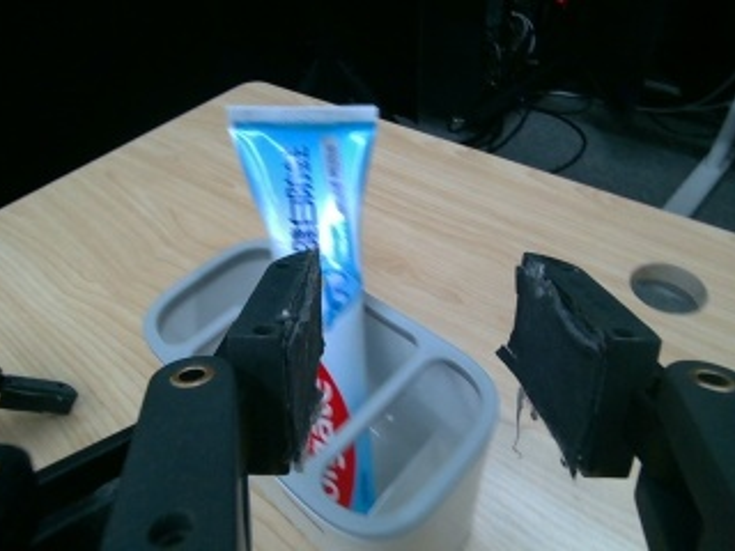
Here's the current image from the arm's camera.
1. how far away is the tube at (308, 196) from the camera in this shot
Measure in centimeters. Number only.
19.4
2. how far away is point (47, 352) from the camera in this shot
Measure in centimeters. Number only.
36.0
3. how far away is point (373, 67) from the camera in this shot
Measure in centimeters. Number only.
152.2
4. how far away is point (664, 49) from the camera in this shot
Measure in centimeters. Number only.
178.8
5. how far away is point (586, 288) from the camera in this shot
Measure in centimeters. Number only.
8.7
